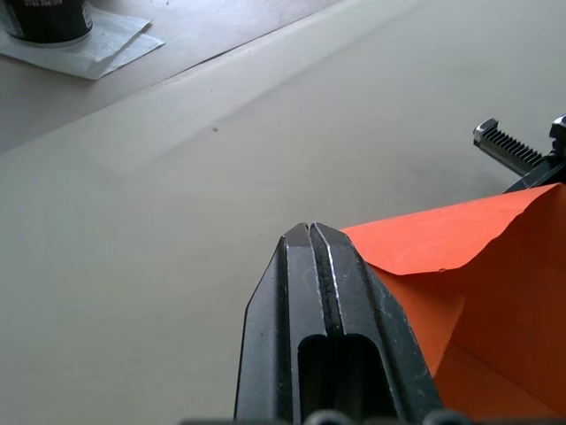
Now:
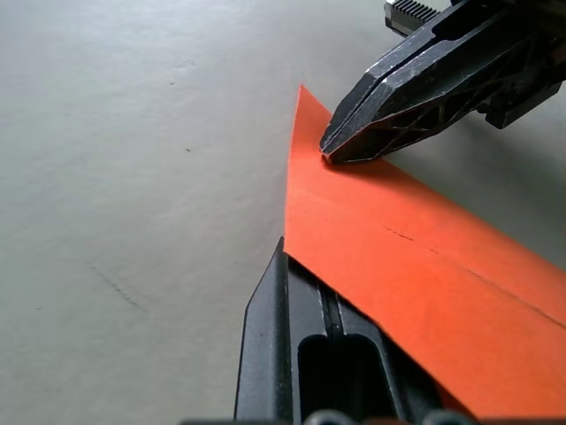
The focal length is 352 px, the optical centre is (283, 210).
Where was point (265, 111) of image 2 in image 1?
hidden
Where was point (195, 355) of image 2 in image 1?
out of view
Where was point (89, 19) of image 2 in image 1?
[186, 169]
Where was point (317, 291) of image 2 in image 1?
on the gripper
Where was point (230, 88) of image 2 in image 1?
hidden
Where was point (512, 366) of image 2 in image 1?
out of view
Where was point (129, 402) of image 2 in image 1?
out of view
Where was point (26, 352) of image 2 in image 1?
out of view
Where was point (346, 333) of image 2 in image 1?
on the gripper
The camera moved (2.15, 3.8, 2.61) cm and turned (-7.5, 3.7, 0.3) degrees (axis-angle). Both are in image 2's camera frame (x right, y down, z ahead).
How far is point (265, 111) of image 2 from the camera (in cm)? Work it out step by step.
Same point in image 1: hidden, so can't triangulate
Depth ≈ 14.0 cm
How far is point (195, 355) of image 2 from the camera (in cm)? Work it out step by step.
Same point in image 1: out of view, so can't triangulate
Depth ≈ 8.6 cm
